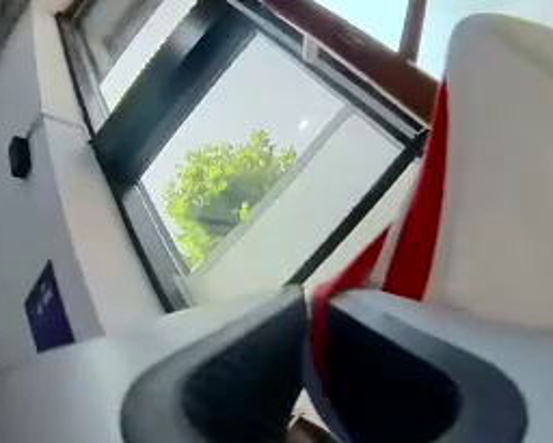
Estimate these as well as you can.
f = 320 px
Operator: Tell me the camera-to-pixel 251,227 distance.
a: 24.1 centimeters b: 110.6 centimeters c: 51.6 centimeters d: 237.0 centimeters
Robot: b: 110.6 centimeters
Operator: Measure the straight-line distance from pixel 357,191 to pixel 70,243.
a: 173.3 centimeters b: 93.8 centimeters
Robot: b: 93.8 centimeters
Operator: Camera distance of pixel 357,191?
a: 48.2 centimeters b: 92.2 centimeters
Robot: b: 92.2 centimeters
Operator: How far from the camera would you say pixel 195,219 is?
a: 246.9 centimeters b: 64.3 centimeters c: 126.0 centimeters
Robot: c: 126.0 centimeters
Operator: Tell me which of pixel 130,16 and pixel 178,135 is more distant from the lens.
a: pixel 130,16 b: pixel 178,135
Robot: a: pixel 130,16
